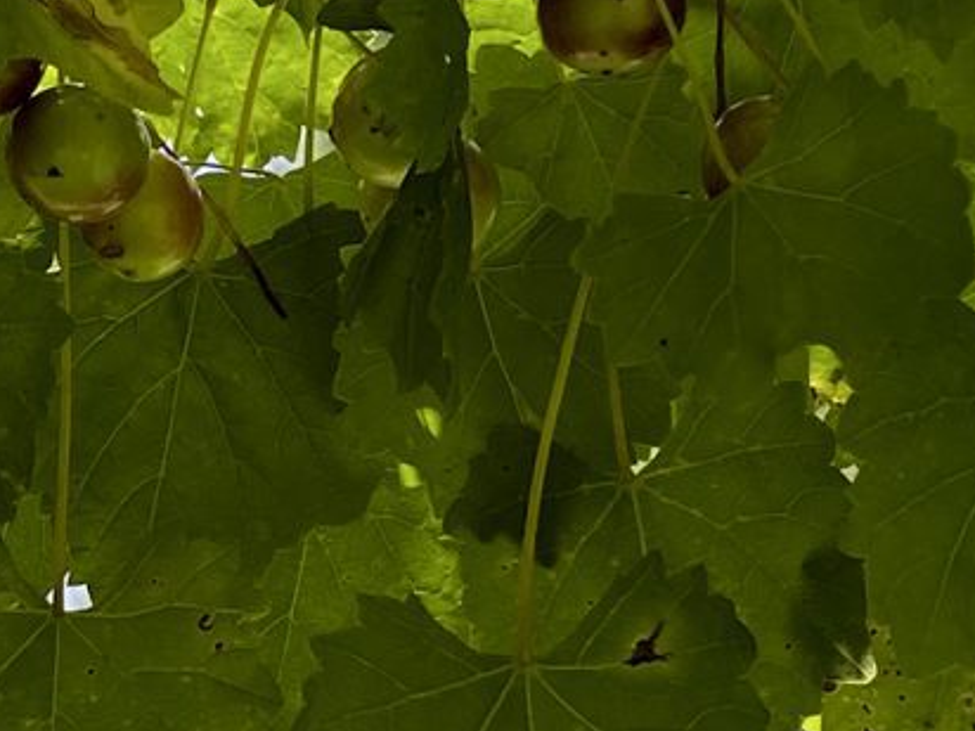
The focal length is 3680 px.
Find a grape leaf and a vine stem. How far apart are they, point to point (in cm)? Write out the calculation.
Grape leaf: at (928, 72), depth ~ 59.8 cm
Vine stem: at (62, 436), depth ~ 58.9 cm
Offset in the image plane ~ 15.2 cm
Depth offset = 59.8 - 58.9 = 0.9 cm
Total distance = sqrt(offset in the image plane**2 + depth offset**2) = sqrt(15.2**2 + 0.9**2) = 15.2 cm
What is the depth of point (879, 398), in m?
0.551
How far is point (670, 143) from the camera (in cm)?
61.6
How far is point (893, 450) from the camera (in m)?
0.550
